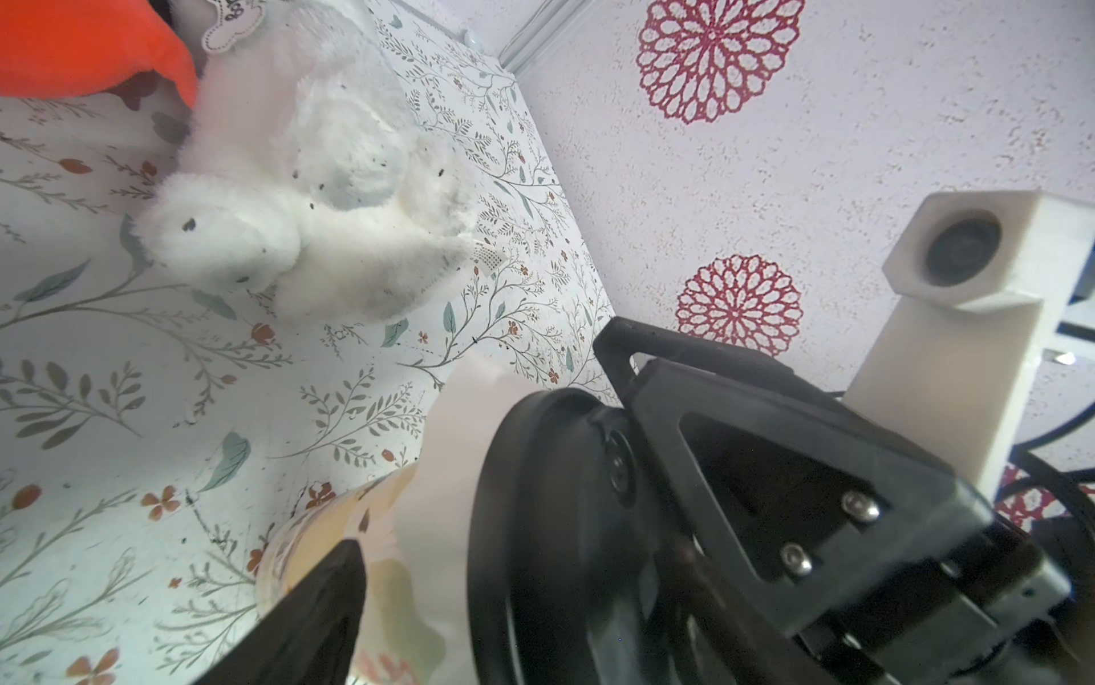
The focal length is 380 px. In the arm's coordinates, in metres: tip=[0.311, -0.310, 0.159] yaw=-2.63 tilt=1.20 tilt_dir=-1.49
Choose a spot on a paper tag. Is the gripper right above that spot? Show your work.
Paper tag: pixel (234, 27)
Spot straight below the gripper: (283, 572)
Error right in the picture ≈ -0.112 m
Error up in the picture ≈ 0.213 m
Picture right, in the arm's axes = (cos(yaw), sin(yaw)) = (cos(-2.63), sin(-2.63)) = (-0.872, -0.490)
Picture up, in the arm's axes = (-sin(yaw), cos(yaw)) = (0.490, -0.872)
Move = error right × picture right + error up × picture up = -0.112 × (-0.872, -0.490) + 0.213 × (0.490, -0.872) = (0.202, -0.131) m
New position = tip + move = (0.311, -0.310) + (0.202, -0.131) = (0.513, -0.441) m
Length of the move = √(0.202² + (-0.131)²) = 0.241 m
Lined up (within 0.02 m)? 0.241 ≥ 0.02, so no
